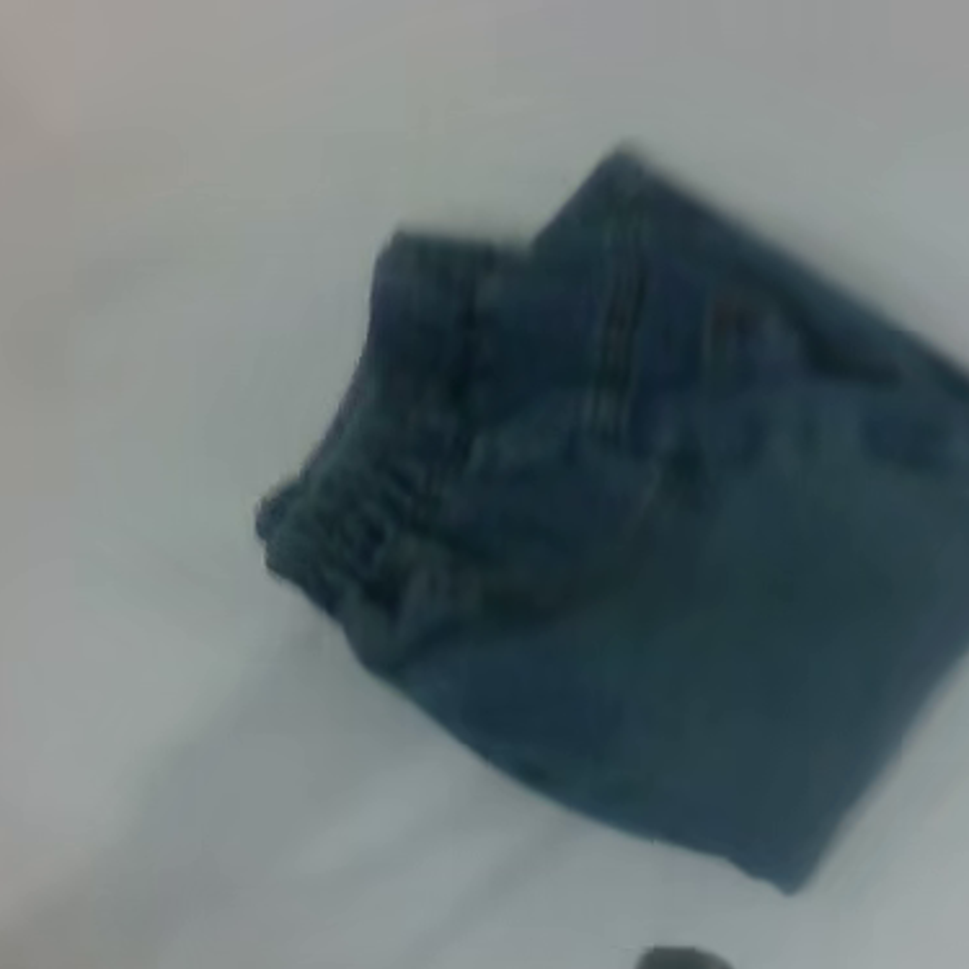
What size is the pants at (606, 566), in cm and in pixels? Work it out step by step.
Real size ≈ 21.2 cm
Edge pixels: (487, 758), (797, 263)
Apparent size = √((797 - 487)² + (758 - 263)²) = 584 px
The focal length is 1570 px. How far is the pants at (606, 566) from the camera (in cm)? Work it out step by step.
Distance = focal length · real size / apparent size = 1570 · 21.2 / 584 = 57.0 cm
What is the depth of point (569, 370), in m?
0.58
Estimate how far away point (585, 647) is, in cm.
54.2
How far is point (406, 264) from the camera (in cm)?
61.3
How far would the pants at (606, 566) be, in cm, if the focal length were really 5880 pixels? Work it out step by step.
Distance = focal length · real size / apparent size = 5880 · 21.2 / 584 = 213.5 cm
